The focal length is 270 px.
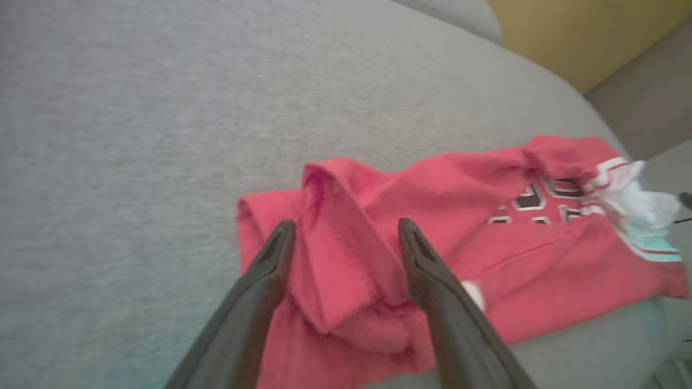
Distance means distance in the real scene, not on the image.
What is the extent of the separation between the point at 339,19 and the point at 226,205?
0.196 metres

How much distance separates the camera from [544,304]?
161 millimetres

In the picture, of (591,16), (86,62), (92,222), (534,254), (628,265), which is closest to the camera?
(92,222)

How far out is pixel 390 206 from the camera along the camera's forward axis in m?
0.123

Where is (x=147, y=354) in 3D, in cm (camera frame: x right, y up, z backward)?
(-6.8, -5.1, -8.7)

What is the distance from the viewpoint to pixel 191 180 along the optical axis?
0.114 metres

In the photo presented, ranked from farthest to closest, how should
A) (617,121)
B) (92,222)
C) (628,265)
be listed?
(617,121) → (628,265) → (92,222)

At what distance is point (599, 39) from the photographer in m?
0.561

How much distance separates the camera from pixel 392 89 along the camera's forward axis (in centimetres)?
19.9

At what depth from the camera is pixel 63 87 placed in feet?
0.356

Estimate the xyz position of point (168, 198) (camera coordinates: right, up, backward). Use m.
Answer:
(-0.074, 0.004, -0.108)

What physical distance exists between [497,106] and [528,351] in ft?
0.719

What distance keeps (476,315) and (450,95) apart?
216 millimetres

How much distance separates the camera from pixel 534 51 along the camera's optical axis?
23.81 inches

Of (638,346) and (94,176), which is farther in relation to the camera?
(638,346)

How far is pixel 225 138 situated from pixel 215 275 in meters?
0.066

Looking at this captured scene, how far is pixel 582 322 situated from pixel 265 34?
31.2cm

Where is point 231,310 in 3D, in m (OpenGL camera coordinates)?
(-0.029, -0.027, -0.067)

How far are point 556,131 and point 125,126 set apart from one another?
1.300 feet

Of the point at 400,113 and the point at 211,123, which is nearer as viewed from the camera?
the point at 211,123

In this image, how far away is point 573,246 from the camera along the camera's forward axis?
0.630 feet

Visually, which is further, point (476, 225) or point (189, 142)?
point (476, 225)

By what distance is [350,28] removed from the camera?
21.9 centimetres
